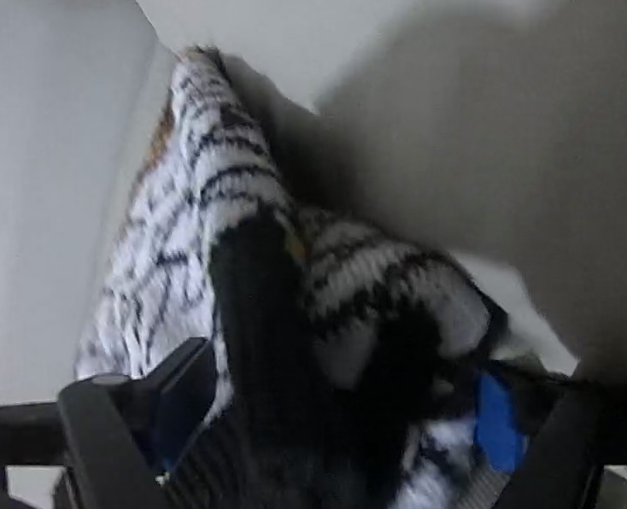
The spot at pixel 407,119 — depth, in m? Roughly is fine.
0.15 m
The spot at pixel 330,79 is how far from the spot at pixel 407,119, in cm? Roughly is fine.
4 cm
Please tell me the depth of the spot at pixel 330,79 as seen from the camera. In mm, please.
179 mm
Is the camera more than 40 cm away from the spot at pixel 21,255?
yep
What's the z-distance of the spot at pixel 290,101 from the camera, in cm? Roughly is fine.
21 cm
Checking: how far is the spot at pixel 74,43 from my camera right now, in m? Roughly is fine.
0.52 m
